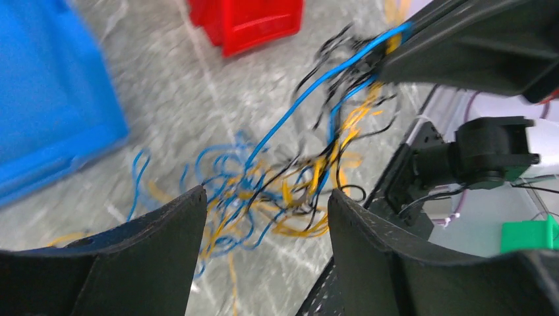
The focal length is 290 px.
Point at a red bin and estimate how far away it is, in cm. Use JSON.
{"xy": [243, 23], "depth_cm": 30.2}
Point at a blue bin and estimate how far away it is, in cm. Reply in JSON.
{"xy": [62, 124], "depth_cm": 23.3}
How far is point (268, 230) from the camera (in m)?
0.31
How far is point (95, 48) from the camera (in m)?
0.16
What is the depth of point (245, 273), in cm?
28.9
